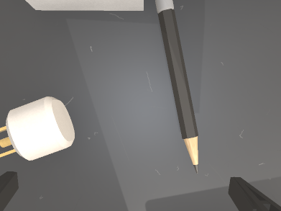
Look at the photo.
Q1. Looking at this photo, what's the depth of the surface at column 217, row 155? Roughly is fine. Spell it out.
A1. one hundred seventy-two millimetres

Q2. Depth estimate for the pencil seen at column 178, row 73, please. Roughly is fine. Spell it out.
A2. one hundred sixty-four millimetres

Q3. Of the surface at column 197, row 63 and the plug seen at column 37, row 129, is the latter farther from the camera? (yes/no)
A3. no

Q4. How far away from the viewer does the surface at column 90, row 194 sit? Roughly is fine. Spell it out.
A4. one hundred seventy-one millimetres

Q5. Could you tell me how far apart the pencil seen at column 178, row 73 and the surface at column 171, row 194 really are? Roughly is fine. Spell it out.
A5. seventy millimetres

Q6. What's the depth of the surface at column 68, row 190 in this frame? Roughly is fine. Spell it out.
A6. one hundred seventy-one millimetres

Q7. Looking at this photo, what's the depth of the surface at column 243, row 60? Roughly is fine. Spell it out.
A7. one hundred seventy-two millimetres

